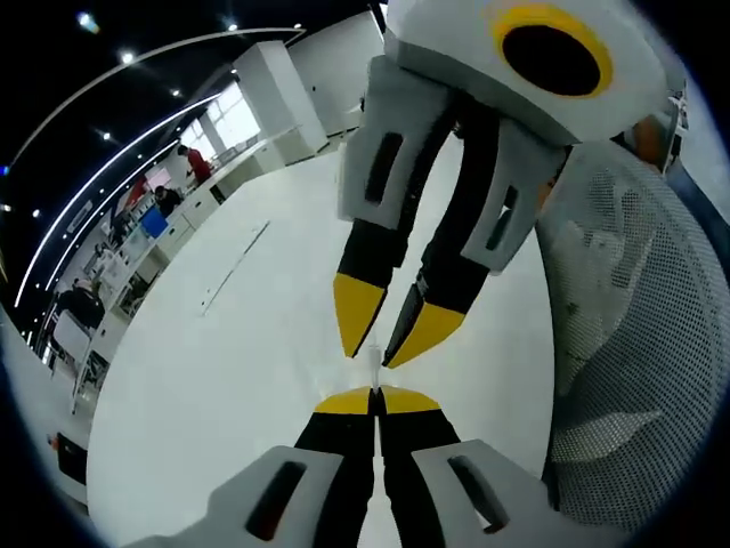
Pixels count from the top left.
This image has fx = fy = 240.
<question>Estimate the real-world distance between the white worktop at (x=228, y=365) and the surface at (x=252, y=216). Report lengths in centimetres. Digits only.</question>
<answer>50.9</answer>
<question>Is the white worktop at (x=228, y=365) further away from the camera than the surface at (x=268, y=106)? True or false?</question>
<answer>False</answer>
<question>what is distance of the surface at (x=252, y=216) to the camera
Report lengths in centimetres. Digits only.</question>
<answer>66.8</answer>
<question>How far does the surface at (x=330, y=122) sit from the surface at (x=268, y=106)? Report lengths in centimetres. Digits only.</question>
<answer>145.5</answer>
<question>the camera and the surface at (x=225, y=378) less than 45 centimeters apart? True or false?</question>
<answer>True</answer>
